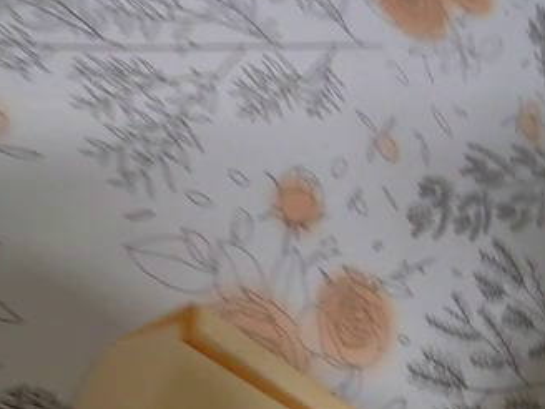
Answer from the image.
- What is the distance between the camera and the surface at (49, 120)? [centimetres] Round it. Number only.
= 16
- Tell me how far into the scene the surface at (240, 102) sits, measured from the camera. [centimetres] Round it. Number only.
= 19
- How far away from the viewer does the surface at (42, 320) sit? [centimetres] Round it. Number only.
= 14
